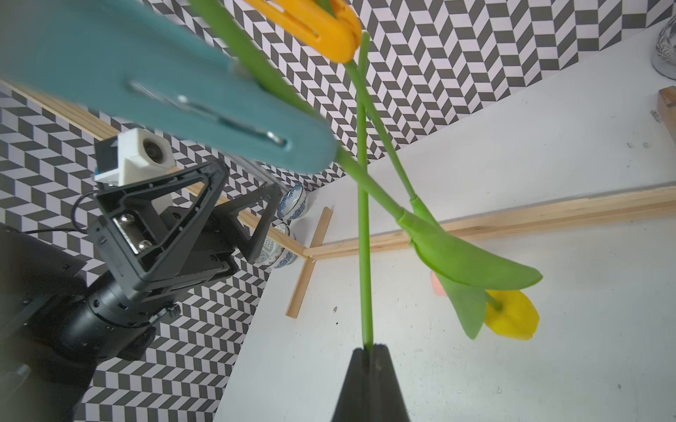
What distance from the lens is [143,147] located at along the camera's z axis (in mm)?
210

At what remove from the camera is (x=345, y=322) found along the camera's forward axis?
1.333ft

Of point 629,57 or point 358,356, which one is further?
point 629,57

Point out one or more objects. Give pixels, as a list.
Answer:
- flower stem (363, 226)

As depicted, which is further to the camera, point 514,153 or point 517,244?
point 514,153

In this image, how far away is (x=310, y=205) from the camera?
70.4 cm

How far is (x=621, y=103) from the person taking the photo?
300 mm

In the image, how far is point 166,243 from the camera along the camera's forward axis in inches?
6.46

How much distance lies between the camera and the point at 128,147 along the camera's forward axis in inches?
8.02

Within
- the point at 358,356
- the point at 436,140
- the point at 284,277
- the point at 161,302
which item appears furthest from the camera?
the point at 284,277

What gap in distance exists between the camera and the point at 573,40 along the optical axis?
36.2 centimetres

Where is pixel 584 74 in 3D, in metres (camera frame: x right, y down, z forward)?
(0.343, -0.204, 0.350)

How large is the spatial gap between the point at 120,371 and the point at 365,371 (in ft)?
2.113

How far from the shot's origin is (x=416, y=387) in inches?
11.40

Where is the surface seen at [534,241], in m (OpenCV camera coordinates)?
(0.219, 0.024, 0.287)

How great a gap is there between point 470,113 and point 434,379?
0.458 metres

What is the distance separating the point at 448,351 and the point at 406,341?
0.057 m

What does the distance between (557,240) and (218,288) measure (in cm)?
69.4
